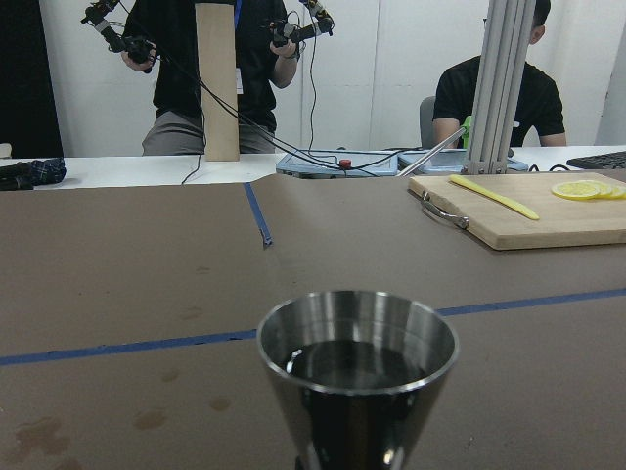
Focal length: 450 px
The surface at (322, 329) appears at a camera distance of fourteen centimetres.
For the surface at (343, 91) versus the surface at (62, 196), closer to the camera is the surface at (62, 196).
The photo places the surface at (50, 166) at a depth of one hundred centimetres.
